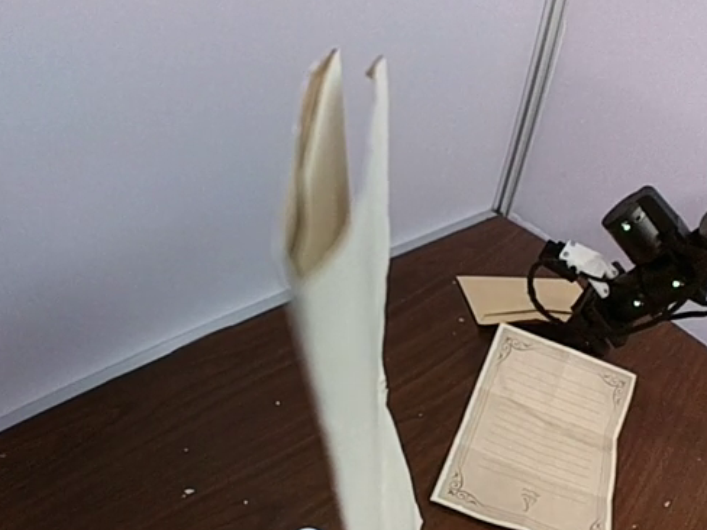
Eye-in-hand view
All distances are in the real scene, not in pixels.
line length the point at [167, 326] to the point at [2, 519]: 29.6 centimeters
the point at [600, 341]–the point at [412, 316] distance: 24.7 centimeters
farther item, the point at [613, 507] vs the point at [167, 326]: the point at [167, 326]
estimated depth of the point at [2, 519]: 33.6 centimeters
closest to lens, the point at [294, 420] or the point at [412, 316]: the point at [294, 420]
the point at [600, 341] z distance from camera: 52.7 centimeters
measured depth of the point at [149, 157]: 45.1 centimeters
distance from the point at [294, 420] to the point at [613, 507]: 35.3 centimeters
